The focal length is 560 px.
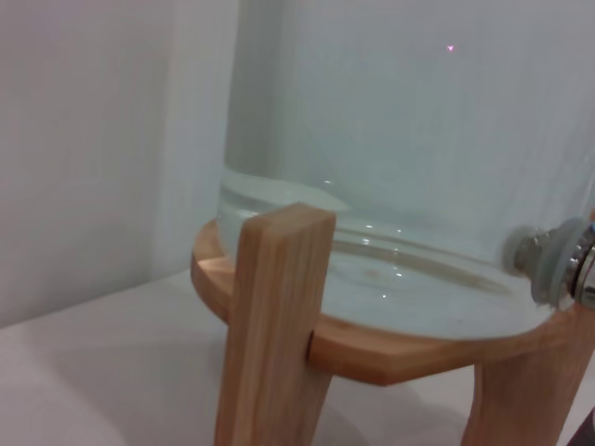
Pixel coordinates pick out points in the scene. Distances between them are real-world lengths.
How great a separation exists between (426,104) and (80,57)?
0.230 metres

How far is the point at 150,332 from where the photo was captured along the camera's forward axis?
1.187 feet

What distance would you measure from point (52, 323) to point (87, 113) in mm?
133

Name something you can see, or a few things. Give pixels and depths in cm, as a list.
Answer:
- stand (274, 315): 16.3 cm
- jar (417, 139): 20.6 cm

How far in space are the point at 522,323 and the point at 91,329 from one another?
0.841 ft

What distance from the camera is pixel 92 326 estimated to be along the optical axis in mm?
359

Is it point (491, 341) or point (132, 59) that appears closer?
point (491, 341)

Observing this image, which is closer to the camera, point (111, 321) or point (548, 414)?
point (548, 414)

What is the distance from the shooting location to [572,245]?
191mm

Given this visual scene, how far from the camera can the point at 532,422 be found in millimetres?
246

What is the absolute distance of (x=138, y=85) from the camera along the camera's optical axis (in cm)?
38.0

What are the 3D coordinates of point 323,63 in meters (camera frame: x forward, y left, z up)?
(0.209, -0.012, 0.060)

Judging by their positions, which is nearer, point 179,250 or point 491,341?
point 491,341

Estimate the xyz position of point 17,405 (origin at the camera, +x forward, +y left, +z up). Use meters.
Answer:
(0.281, 0.135, -0.089)

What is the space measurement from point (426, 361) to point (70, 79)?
0.268m

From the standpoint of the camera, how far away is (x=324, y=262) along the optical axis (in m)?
0.177

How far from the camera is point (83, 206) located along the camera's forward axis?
0.378 metres

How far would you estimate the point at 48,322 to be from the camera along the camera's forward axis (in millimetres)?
355
